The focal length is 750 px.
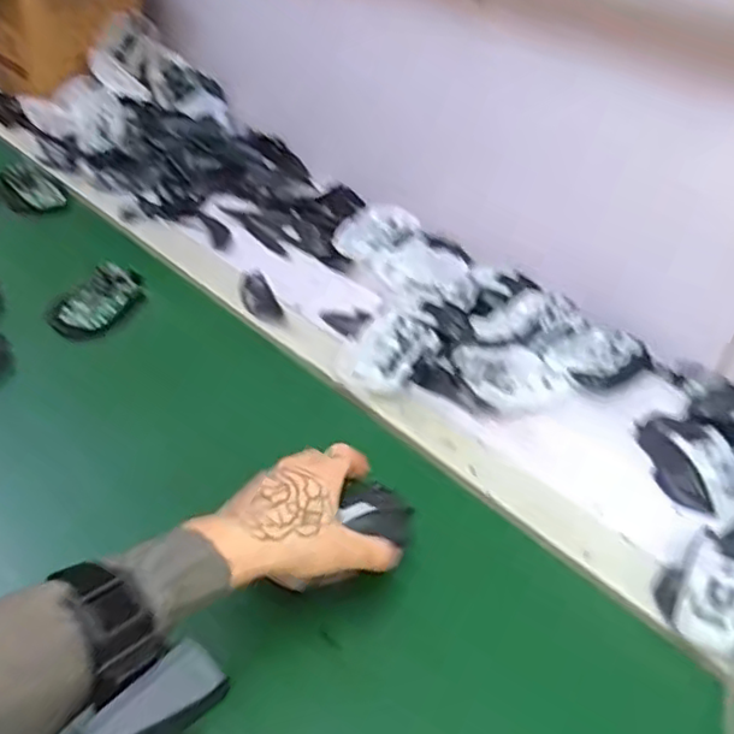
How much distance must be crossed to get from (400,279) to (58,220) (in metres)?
0.43

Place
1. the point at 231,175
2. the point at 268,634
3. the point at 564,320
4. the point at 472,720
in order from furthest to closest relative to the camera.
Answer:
the point at 231,175
the point at 564,320
the point at 472,720
the point at 268,634

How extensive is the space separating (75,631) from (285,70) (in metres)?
0.92

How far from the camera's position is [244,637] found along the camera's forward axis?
1.619ft

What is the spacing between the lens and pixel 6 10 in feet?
3.49

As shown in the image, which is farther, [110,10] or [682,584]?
[110,10]

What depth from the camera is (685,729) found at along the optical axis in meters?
0.62

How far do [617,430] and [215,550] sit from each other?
41.1 centimetres

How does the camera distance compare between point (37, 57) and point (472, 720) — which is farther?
point (37, 57)

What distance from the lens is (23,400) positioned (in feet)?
2.24

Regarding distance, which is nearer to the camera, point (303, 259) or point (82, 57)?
point (303, 259)

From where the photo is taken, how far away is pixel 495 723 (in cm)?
66.3

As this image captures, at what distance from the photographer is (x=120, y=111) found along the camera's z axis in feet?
3.58

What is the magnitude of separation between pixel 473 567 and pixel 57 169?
2.562ft

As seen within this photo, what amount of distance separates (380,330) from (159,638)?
409 millimetres

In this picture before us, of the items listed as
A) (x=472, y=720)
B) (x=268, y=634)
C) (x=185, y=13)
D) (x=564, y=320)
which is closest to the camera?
(x=268, y=634)

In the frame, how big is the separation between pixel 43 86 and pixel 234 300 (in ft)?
1.91

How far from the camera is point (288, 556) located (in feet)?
1.48

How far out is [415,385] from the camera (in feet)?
2.32

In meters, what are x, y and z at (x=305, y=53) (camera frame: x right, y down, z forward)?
(-0.089, -0.448, 1.071)

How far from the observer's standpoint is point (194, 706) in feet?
1.22

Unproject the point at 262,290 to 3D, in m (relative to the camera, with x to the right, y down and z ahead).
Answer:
(-0.115, -0.084, 0.825)

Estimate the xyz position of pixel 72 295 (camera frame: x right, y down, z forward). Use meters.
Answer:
(-0.304, -0.074, 0.774)
